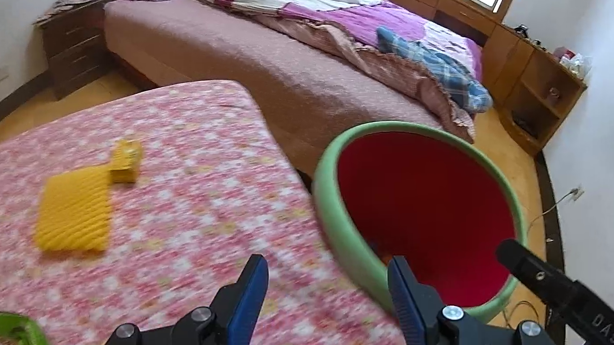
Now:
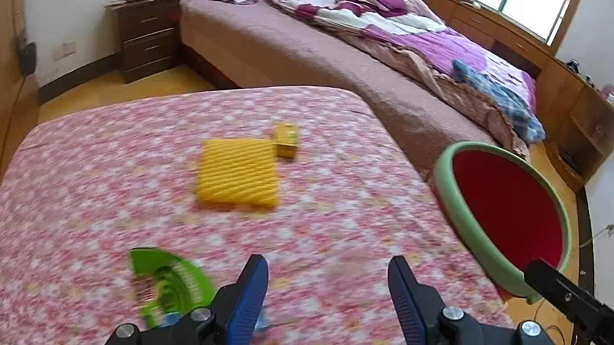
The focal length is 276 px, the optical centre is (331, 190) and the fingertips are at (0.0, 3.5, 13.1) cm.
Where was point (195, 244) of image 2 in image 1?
[39, 300]
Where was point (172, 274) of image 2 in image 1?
[24, 335]
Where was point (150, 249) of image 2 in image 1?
out of view
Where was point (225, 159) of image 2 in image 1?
[59, 199]
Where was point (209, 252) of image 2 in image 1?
[49, 309]
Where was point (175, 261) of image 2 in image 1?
[25, 321]
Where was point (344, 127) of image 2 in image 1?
[205, 128]
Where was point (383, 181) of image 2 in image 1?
[237, 197]
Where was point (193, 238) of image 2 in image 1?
[38, 293]
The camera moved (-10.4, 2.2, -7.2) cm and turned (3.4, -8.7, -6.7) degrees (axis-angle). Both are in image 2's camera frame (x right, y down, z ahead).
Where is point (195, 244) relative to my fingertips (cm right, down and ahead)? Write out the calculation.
Same point in image 1: (39, 300)
Lens distortion: too large to triangulate
Depth: about 20.5 cm
Right of the camera: about -11.3 cm
Down from the camera: about 4.5 cm
Offset = (right, down, depth) - fingertips = (-11.3, 4.5, 20.5) - (0.0, 3.5, 13.1) = (-11.3, 1.0, 7.4) cm
Is that point where the fingertips would close? no
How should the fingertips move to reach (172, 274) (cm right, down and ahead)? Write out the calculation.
Same point in image 1: (24, 335)
Lens distortion: too large to triangulate
Depth: about 17.6 cm
Right of the camera: about -12.0 cm
Down from the camera: about 6.3 cm
Offset = (right, down, depth) - fingertips = (-12.0, 6.3, 17.6) - (0.0, 3.5, 13.1) = (-12.0, 2.8, 4.5) cm
Is that point where the fingertips would close? no
